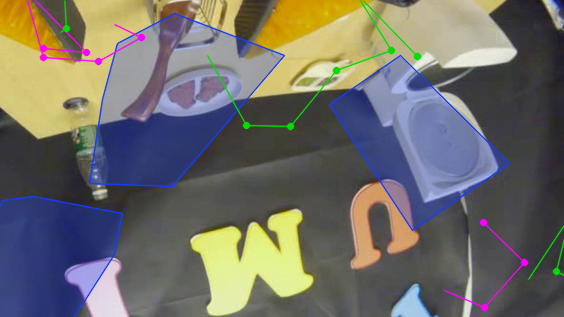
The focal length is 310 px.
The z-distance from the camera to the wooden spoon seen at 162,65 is twelve inches.
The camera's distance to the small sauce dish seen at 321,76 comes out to thirty-one inches.
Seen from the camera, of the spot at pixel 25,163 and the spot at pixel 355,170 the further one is the spot at pixel 355,170.
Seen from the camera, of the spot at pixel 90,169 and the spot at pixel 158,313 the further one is the spot at pixel 158,313.
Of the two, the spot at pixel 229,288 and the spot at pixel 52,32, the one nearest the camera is the spot at pixel 52,32.
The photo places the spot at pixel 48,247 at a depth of twenty-four inches.
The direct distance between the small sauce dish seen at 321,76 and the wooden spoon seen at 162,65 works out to twenty-three inches.
